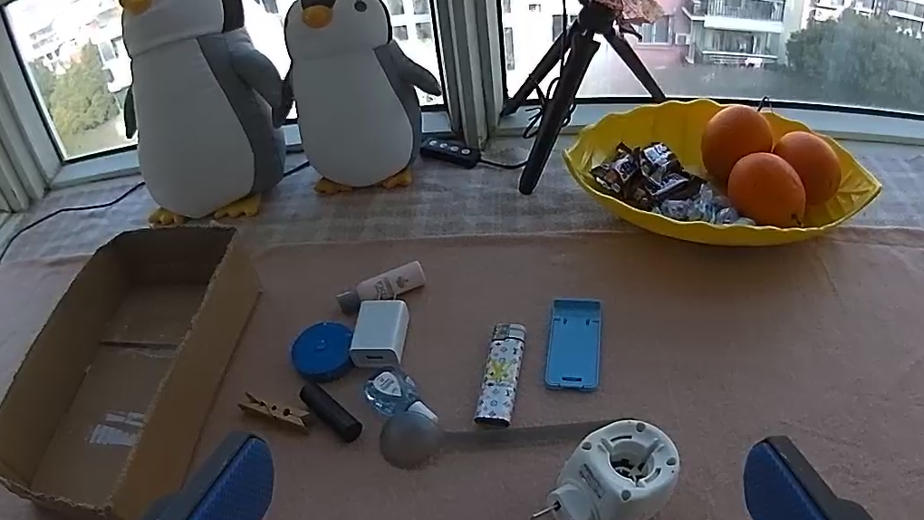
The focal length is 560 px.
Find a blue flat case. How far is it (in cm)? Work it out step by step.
Location: (574, 341)
Opposite edges: (546, 343), (600, 346)
Apparent span = √((600 - 546)² + (346 - 343)²) = 54 px
True span ≈ 3.9 cm
Depth = focal length · true span / apparent span = 560 · 3.9 / 54 = 40.4 cm
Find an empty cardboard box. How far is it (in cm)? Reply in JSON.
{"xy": [52, 362], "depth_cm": 35.8}
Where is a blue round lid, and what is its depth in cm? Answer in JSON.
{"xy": [321, 351], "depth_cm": 39.5}
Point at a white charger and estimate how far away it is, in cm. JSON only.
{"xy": [380, 332], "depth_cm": 39.4}
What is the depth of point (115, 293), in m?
0.45
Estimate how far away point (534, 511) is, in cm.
31.1
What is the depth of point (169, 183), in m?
0.52
